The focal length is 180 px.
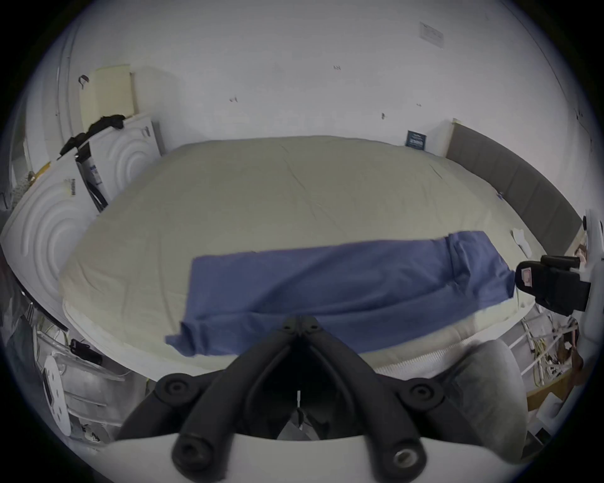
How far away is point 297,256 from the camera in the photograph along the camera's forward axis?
0.277 metres

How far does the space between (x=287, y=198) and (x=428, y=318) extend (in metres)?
0.375

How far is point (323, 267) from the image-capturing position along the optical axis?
0.849 ft

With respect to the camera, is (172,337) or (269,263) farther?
(269,263)

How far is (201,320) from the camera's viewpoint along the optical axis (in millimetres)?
194

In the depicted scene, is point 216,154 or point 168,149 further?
point 168,149

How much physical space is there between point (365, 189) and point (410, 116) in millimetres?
1022

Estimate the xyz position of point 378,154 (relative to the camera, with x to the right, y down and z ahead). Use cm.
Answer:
(36.6, -42.3, 74.1)

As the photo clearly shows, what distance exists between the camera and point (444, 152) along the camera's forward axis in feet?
3.288

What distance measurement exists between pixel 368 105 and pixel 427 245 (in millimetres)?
1074

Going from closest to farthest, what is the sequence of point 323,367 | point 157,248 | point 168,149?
1. point 323,367
2. point 157,248
3. point 168,149

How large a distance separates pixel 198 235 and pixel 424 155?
123.3cm

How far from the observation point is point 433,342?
0.614 feet

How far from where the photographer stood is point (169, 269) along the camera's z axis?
0.268 metres

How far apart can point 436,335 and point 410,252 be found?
0.152m

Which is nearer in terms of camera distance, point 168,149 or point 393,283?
point 393,283

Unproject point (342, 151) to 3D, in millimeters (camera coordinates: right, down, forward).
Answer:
(177, -403, 717)

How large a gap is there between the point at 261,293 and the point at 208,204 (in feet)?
1.018

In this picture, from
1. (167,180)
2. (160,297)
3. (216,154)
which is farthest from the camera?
(216,154)

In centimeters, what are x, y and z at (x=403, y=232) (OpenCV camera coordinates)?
(21.8, -2.0, 34.6)

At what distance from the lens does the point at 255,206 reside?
1.301ft

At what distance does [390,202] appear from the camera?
42.7cm

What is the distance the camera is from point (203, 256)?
28.2cm
